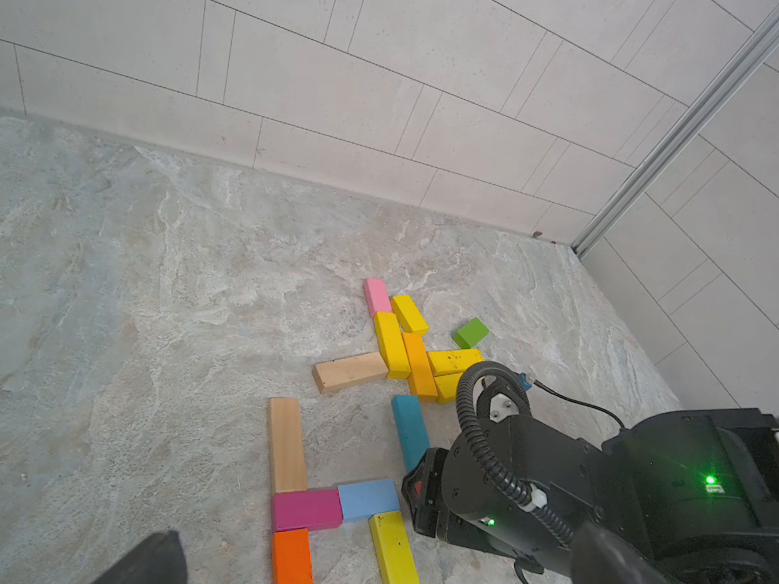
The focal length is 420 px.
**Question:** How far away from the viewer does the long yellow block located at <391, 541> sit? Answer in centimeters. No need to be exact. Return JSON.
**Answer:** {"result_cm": 37}

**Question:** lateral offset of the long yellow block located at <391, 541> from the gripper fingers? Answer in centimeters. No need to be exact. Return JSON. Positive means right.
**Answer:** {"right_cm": 1}

